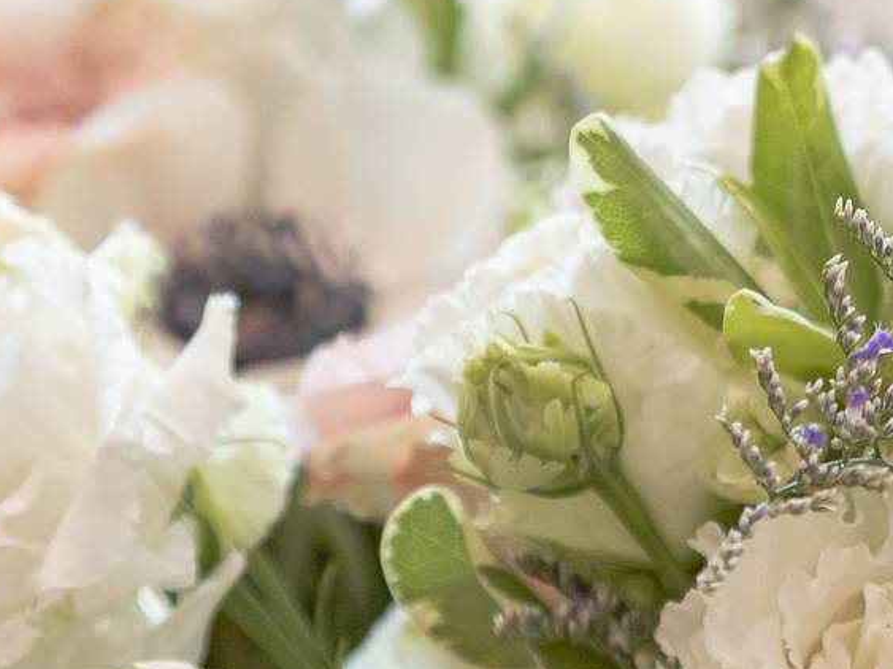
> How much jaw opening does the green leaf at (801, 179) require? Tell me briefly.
Just about 1.5 cm.
